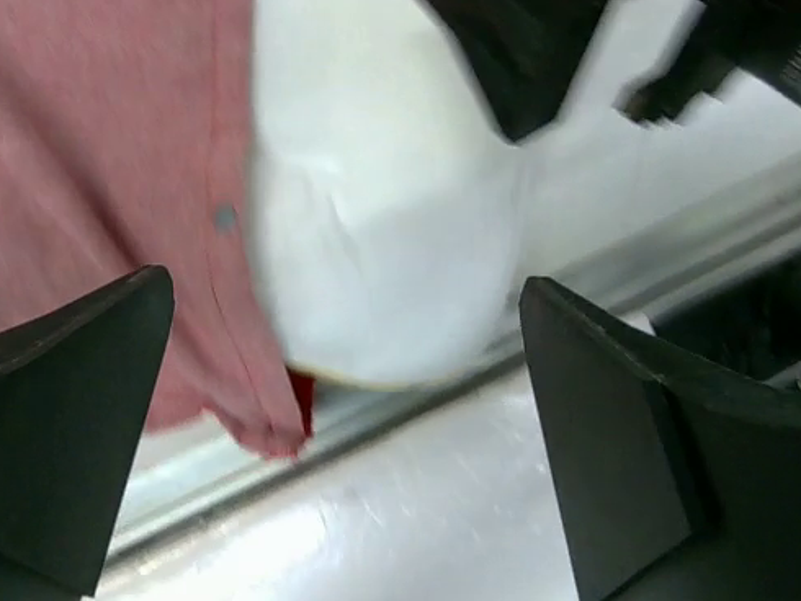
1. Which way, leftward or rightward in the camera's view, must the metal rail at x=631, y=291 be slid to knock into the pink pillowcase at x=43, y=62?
leftward
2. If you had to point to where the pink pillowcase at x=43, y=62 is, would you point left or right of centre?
left
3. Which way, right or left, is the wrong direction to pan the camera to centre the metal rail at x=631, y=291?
left
